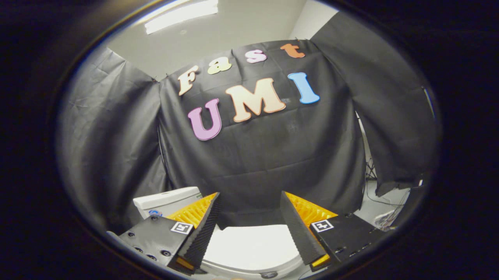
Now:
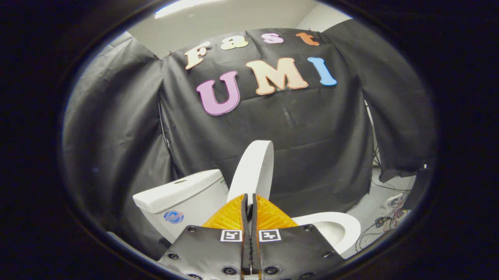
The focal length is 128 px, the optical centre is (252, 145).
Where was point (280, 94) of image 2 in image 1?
[256, 119]
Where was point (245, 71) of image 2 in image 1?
[226, 97]
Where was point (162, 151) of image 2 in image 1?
[160, 169]
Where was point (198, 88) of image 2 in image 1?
[189, 115]
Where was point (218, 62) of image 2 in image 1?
[204, 89]
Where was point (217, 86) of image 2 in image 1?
[203, 113]
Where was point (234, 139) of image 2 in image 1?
[219, 161]
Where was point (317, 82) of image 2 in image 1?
[297, 101]
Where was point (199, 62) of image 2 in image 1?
[189, 89]
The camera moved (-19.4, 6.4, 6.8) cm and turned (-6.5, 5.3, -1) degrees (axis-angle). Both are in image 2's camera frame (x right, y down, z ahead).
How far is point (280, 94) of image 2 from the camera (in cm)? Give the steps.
In image 1: (256, 119)
Lens distortion: too large to triangulate
Estimated depth ≈ 66.5 cm
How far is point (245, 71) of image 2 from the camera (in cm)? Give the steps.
In image 1: (226, 97)
Lens distortion: too large to triangulate
Estimated depth ≈ 67.4 cm
